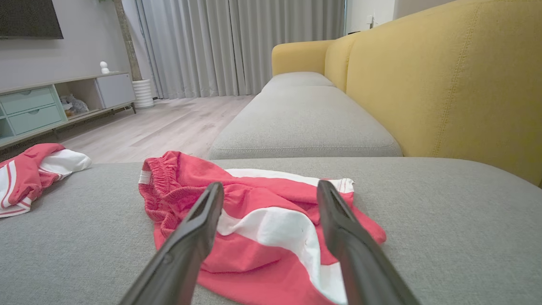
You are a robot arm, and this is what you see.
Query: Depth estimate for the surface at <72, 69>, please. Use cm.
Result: 245.3
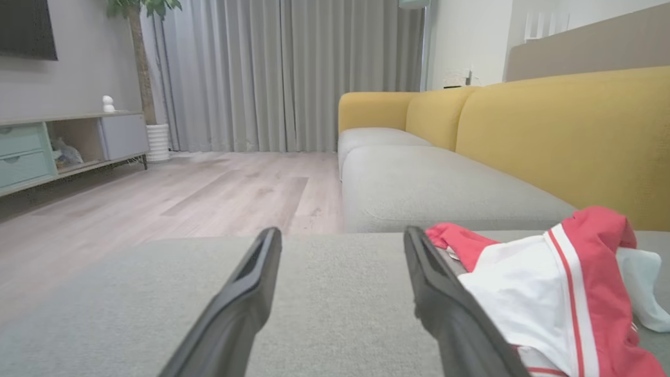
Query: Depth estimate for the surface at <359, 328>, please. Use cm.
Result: 28.1
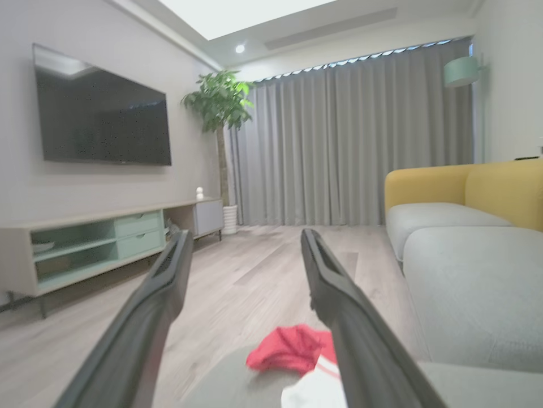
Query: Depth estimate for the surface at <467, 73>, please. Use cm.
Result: 275.8
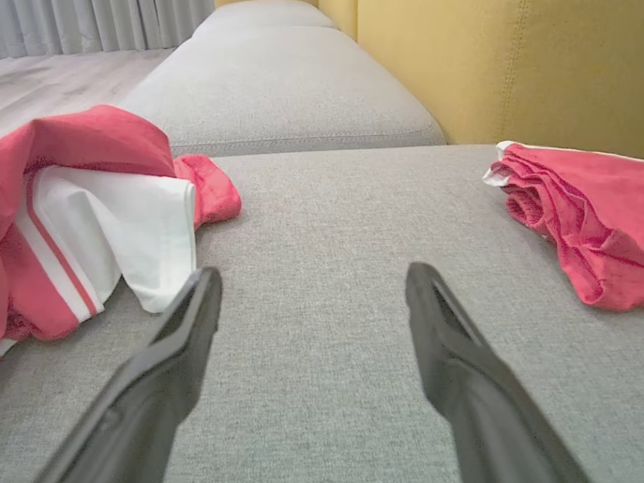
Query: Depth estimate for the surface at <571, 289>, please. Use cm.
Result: 28.3
